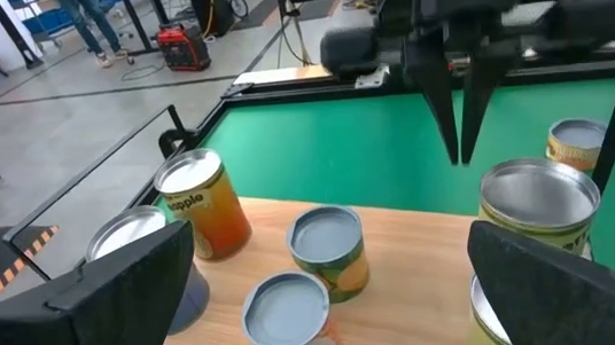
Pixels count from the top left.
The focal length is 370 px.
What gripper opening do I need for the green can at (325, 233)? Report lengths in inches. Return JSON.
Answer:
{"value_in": 2.1}
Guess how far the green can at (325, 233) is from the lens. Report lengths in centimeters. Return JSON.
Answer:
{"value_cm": 31.7}
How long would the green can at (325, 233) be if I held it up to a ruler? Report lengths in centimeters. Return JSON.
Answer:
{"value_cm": 8.2}
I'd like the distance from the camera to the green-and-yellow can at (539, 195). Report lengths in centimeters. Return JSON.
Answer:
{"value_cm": 23.7}
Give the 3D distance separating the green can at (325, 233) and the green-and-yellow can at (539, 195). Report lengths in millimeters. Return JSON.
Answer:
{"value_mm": 159}
